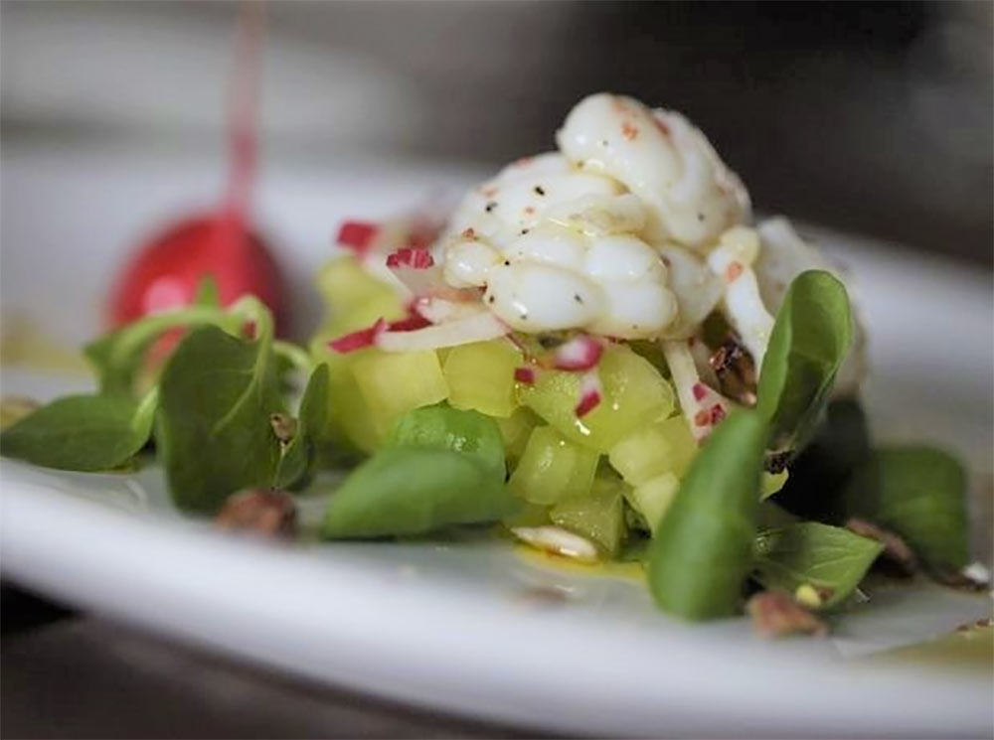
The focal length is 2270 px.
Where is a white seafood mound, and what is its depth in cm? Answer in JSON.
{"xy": [623, 233], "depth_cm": 24.8}
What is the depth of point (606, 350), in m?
0.245
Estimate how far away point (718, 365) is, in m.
0.252
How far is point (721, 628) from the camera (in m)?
0.218
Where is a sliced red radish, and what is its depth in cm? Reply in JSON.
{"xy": [444, 334], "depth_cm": 24.9}
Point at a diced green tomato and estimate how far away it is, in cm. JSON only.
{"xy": [615, 406], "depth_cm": 24.4}
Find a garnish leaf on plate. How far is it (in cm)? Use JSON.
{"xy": [712, 524], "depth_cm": 21.8}
